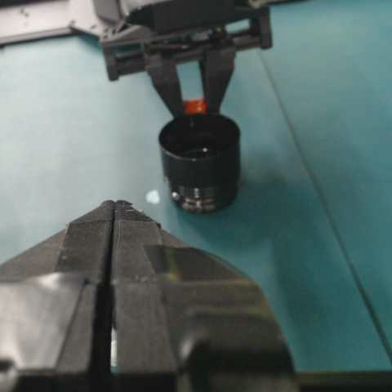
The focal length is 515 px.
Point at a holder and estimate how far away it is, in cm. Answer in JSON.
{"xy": [200, 163], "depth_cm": 42.1}
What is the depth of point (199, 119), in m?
0.474
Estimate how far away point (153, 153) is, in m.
0.549
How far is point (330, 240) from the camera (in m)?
0.434
